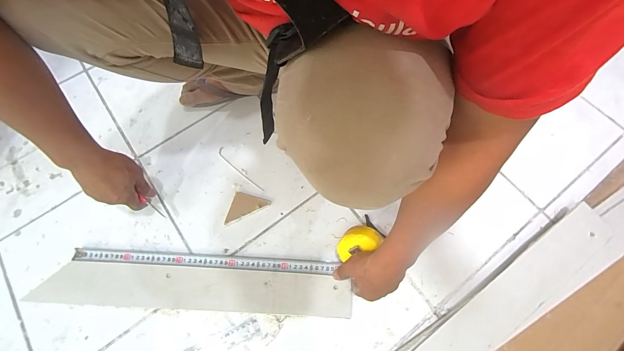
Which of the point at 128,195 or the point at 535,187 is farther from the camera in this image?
the point at 535,187

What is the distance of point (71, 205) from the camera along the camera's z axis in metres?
0.553

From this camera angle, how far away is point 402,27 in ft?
0.686

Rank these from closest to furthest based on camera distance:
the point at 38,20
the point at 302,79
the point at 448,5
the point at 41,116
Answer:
1. the point at 448,5
2. the point at 302,79
3. the point at 38,20
4. the point at 41,116

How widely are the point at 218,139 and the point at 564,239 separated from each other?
684mm

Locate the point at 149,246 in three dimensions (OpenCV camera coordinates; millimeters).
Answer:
(-309, 135, 524)

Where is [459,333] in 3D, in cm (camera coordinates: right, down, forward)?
(23.6, 25.2, 43.9)

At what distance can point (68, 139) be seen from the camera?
1.188 feet

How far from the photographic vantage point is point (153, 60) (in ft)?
1.181

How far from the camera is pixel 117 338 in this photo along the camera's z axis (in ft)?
1.546

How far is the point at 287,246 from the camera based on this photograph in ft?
1.714

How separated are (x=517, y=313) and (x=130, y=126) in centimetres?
82.8

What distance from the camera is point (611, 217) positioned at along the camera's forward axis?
0.503 m

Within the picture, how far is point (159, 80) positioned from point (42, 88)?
13.0 centimetres

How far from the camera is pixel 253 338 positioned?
47.1cm

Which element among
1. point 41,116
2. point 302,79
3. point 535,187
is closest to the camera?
point 302,79

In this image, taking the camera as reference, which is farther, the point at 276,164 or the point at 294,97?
the point at 276,164

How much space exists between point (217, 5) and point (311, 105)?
249mm

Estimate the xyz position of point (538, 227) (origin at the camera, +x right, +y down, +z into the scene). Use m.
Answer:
(0.440, 0.101, 0.533)

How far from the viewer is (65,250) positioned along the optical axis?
20.14 inches

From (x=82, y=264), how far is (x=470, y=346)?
679mm

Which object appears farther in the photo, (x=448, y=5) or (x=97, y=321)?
(x=97, y=321)

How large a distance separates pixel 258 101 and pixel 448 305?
22.28 inches
